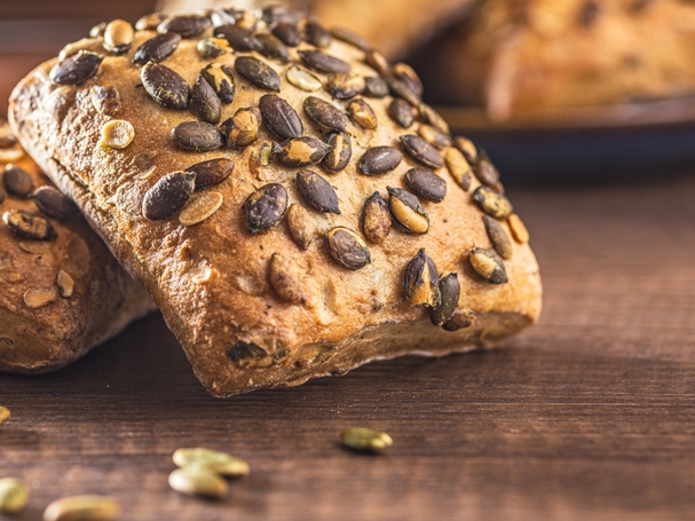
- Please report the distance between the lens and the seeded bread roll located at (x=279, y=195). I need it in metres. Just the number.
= 0.269
